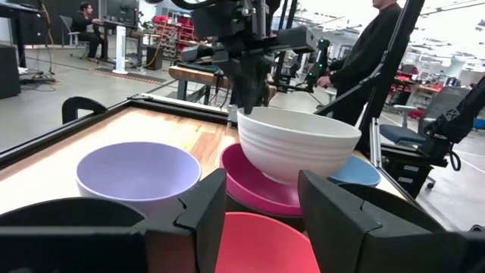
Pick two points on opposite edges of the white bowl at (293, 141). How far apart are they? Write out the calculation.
Physical span ≈ 13.0 cm
Edge pixels: (239, 139), (349, 156)
Apparent span = √((349 − 239)² + (156 − 139)²) = 111 px
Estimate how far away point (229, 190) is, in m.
0.301
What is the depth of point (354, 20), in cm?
374.5
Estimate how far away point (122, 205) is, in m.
0.242
